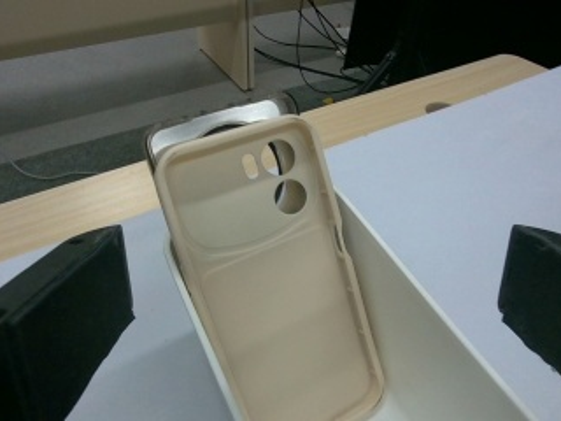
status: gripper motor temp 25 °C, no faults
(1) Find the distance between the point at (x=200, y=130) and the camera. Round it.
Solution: ~18 centimeters
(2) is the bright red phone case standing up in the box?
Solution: It's standing up, but it's beige, not red.
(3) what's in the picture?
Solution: A beige phone case stands in a white box on a table between two dark gripper fingers, with another silvery item behind the case and cables on the floor in the background.
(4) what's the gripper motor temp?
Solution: The gripper motor is at 25 °C.
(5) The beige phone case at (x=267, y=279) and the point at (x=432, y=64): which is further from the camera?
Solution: the point at (x=432, y=64)
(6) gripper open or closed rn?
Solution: Open.
